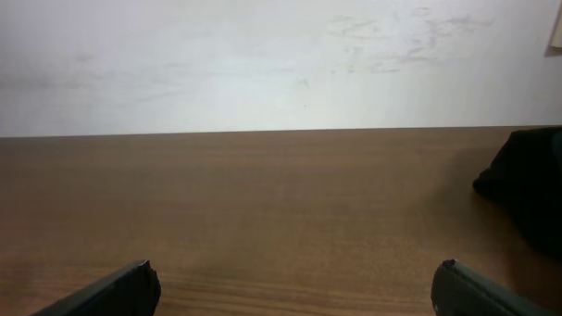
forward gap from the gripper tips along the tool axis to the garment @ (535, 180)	21.0cm
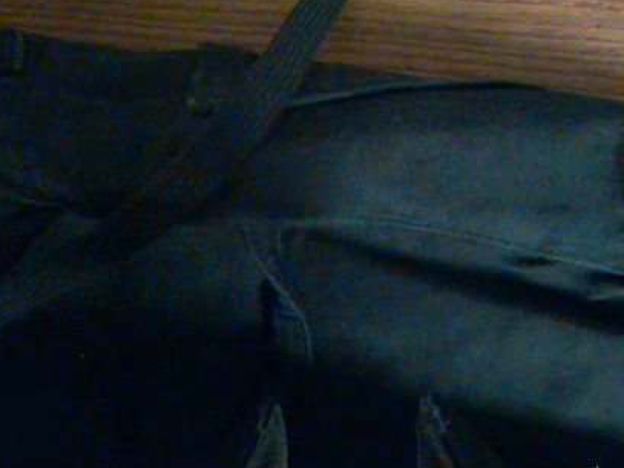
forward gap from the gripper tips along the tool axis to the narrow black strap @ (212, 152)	3.1cm
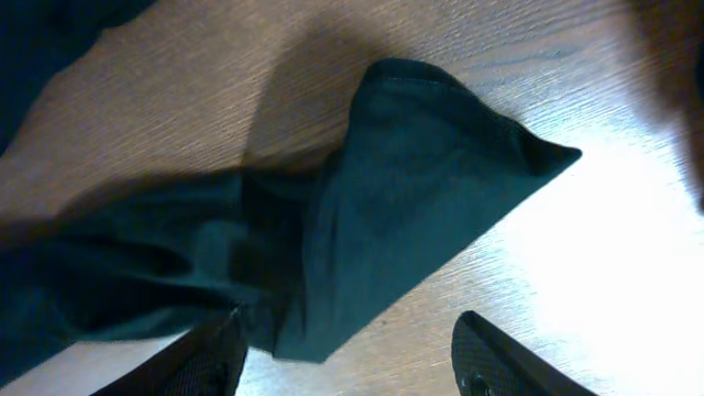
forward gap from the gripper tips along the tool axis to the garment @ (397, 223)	9.1cm
